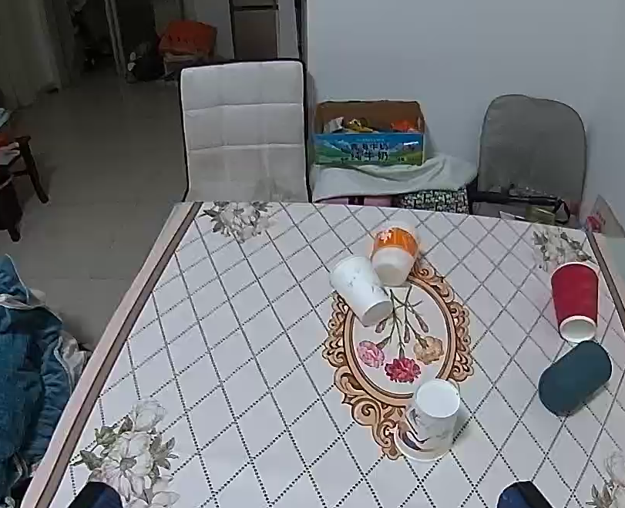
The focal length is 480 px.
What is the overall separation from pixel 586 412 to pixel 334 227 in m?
0.540

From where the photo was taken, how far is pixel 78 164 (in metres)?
2.832

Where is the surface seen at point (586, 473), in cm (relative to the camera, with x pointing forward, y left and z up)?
(48.4, -35.9, -26.5)

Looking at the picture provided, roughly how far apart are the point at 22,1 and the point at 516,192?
4696 millimetres

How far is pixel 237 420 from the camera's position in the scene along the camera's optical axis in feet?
1.846

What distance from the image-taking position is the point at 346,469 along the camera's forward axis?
50.9 centimetres

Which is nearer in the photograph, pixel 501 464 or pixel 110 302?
pixel 501 464

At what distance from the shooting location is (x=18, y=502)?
2.709 feet

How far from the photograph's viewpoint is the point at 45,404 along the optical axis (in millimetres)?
969

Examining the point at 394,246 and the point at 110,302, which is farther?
the point at 110,302

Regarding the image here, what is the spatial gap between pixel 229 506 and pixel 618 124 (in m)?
1.482

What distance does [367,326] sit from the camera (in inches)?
27.12

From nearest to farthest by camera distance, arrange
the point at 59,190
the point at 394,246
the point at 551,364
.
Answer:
the point at 551,364
the point at 394,246
the point at 59,190

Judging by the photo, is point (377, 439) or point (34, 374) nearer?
point (377, 439)

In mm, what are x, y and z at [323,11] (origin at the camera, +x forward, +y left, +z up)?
(1373, -35, 783)

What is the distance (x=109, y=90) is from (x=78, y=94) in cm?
39.9

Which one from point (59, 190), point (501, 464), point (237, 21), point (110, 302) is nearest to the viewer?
point (501, 464)

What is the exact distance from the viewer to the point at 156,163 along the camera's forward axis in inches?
107.75

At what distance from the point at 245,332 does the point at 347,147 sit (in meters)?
0.868

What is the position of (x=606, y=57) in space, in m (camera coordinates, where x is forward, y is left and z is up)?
(1.268, -0.962, 0.713)

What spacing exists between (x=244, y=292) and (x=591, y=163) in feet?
4.433

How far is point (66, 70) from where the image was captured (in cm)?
443.6

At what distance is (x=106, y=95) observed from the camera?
3948 mm
